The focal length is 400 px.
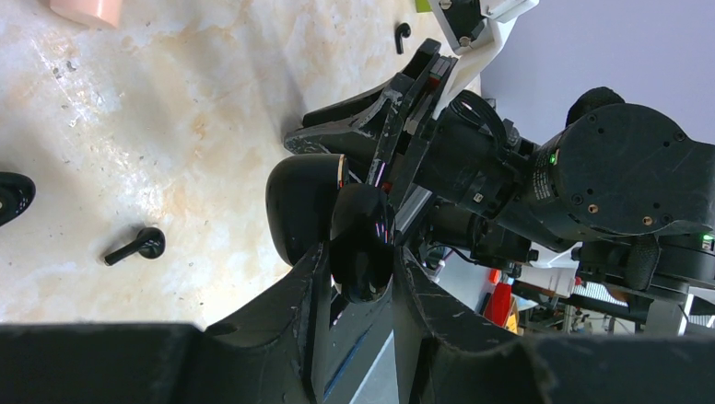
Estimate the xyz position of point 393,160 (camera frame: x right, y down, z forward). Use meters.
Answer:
(0.022, -0.026, 0.246)

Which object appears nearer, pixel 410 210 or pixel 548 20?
pixel 410 210

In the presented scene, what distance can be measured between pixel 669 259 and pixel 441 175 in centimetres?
13.9

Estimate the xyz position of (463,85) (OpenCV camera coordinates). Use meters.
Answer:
(0.056, -0.062, 0.211)

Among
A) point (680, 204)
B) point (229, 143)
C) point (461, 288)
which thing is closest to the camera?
point (680, 204)

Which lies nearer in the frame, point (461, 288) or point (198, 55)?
point (198, 55)

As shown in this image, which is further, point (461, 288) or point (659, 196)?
point (461, 288)

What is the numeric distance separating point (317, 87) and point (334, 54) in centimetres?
3.6

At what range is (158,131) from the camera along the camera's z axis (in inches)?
8.91

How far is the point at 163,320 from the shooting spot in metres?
0.250

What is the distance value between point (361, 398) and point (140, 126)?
41.1cm

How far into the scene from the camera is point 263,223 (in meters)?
0.309

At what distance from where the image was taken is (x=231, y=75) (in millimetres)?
261

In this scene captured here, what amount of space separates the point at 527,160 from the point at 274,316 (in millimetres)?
196

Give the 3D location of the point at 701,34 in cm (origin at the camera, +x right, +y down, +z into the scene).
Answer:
(47.7, -23.2, 54.5)

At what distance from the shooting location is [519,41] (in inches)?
26.43

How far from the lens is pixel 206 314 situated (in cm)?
27.7

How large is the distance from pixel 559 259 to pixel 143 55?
1.470 ft

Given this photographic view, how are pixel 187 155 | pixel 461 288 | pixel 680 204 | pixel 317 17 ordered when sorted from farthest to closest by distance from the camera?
pixel 461 288 → pixel 317 17 → pixel 187 155 → pixel 680 204

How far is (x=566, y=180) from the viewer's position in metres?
0.169

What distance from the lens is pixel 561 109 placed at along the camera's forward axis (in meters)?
0.705

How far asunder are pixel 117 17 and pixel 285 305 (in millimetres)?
169

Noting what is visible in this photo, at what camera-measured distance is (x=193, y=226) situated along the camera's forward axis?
10.08 inches
